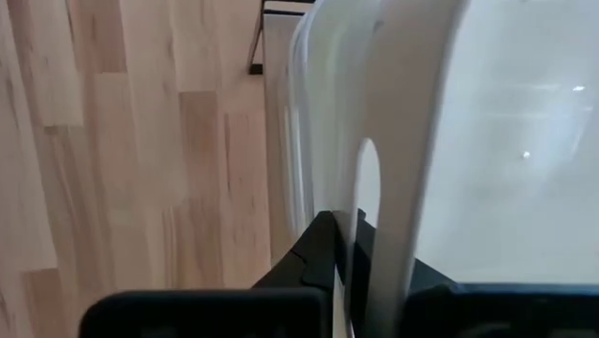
1. Estimate depth: the surface at (x=38, y=277).
a) 173mm b) 49mm c) 92mm d) 322mm
d) 322mm
2. Depth to the surface at (x=255, y=170), please.
a) 3732mm b) 355mm c) 778mm d) 1704mm
b) 355mm
3. What's the depth of the surface at (x=254, y=14) in this frame?
a) 194mm b) 324mm
b) 324mm
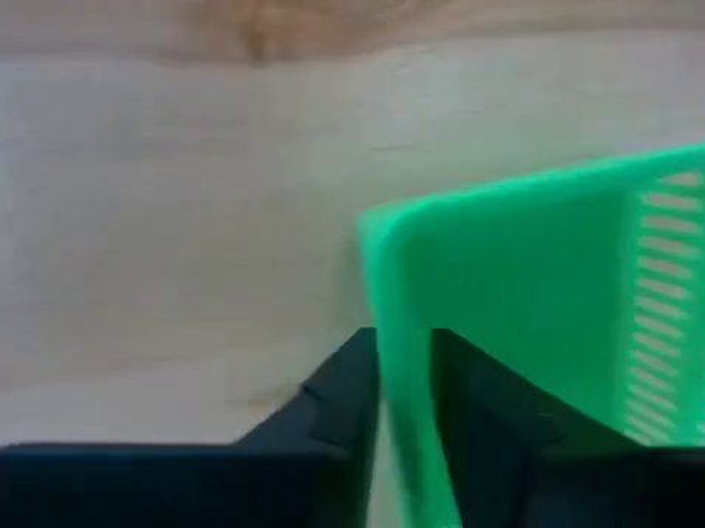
4. Estimate depth: the surface at (x=567, y=297).
a) 220mm b) 140mm
b) 140mm
5. Depth to the surface at (x=128, y=226), please.
a) 777mm b) 224mm c) 417mm d) 120mm
d) 120mm
6. What's the depth of the surface at (x=573, y=204) in this frame?
a) 19mm b) 134mm c) 70mm d) 37mm
b) 134mm
